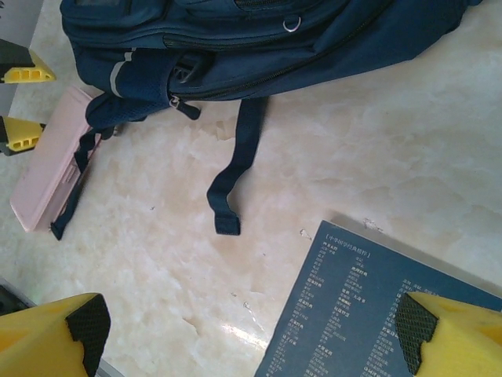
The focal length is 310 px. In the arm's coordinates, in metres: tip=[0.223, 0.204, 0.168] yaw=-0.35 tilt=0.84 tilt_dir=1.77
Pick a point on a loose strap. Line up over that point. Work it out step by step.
Loose strap: at (236, 165)
Going straight down, the gripper lands at: (356, 283)
Gap right in the image ≈ -0.102 m
Gap up in the image ≈ 0.105 m
Image right, in the arm's axes = (cos(yaw), sin(yaw)) = (cos(-0.35), sin(-0.35)) = (0.939, -0.343)
Image up, in the arm's axes = (-sin(yaw), cos(yaw)) = (0.343, 0.939)
Move = gap right × image right + gap up × image up = -0.102 × (0.939, -0.343) + 0.105 × (0.343, 0.939) = (-0.060, 0.134) m
Goal = tip + move = (0.223, 0.204) + (-0.060, 0.134) = (0.163, 0.338) m
Length of the move = √((-0.060)² + 0.134²) = 0.147 m
Lined up before the move (within 0.02 m)? 0.147 ≥ 0.02, so no
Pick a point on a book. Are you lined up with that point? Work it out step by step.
Book: at (369, 315)
Going straight down, the gripper lands at: (356, 283)
Gap right in the image ≈ 0.008 m
Gap up in the image ≈ -0.021 m
Image right, in the arm's axes = (cos(yaw), sin(yaw)) = (cos(-0.35), sin(-0.35)) = (0.939, -0.343)
Image up, in the arm's axes = (-sin(yaw), cos(yaw)) = (0.343, 0.939)
Move = gap right × image right + gap up × image up = 0.008 × (0.939, -0.343) + (-0.021) × (0.343, 0.939) = (0.000, -0.022) m
Goal = tip + move = (0.223, 0.204) + (0.000, -0.022) = (0.223, 0.182) m
Length of the move = √(0.000² + (-0.022)²) = 0.022 m
Lined up (within 0.02 m)? 0.022 ≥ 0.02, so no
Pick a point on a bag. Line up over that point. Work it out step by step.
Bag: at (236, 40)
Going straight down, the gripper lands at: (356, 283)
Gap right in the image ≈ -0.067 m
Gap up in the image ≈ 0.189 m
Image right, in the arm's axes = (cos(yaw), sin(yaw)) = (cos(-0.35), sin(-0.35)) = (0.939, -0.343)
Image up, in the arm's axes = (-sin(yaw), cos(yaw)) = (0.343, 0.939)
Move = gap right × image right + gap up × image up = -0.067 × (0.939, -0.343) + 0.189 × (0.343, 0.939) = (0.002, 0.200) m
Goal = tip + move = (0.223, 0.204) + (0.002, 0.200) = (0.225, 0.404) m
Length of the move = √(0.002² + 0.200²) = 0.200 m
Lined up before the move (within 0.02 m)? 0.200 ≥ 0.02, so no
